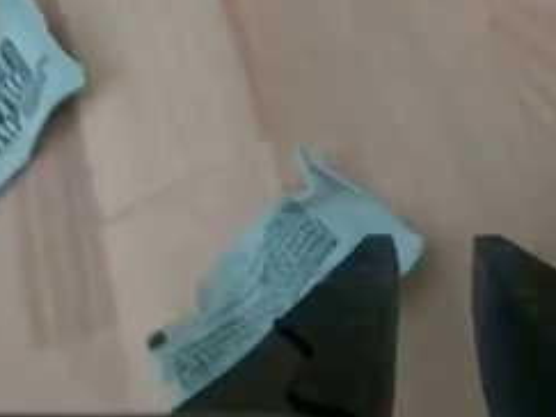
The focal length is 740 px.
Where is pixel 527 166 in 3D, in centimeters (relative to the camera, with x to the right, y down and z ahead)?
(4.0, -0.7, 11.5)

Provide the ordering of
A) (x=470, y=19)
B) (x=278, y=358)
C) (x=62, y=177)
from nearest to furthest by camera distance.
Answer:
(x=278, y=358) < (x=470, y=19) < (x=62, y=177)

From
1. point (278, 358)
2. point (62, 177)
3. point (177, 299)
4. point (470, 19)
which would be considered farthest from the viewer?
point (62, 177)

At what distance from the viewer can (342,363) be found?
69 millimetres

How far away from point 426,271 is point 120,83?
3.26 inches

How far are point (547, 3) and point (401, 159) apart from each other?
35 mm

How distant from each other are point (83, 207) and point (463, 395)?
0.308 feet

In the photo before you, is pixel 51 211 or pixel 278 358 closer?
pixel 278 358

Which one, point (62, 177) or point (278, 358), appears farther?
point (62, 177)

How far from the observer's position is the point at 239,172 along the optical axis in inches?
5.78

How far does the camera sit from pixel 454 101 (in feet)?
0.401

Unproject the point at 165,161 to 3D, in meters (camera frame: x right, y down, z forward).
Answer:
(-0.023, -0.010, 0.158)

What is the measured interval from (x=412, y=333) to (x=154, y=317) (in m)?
0.057

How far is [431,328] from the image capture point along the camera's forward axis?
12.3 centimetres

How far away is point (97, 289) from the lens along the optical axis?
167 millimetres

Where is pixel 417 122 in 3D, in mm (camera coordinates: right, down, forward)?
(24, -15, 126)

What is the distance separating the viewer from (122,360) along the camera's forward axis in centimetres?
16.1

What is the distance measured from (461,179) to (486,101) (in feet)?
0.044

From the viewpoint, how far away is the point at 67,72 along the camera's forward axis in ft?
0.568

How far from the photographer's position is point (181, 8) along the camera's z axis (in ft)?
0.518

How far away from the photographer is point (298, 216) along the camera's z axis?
0.135 metres
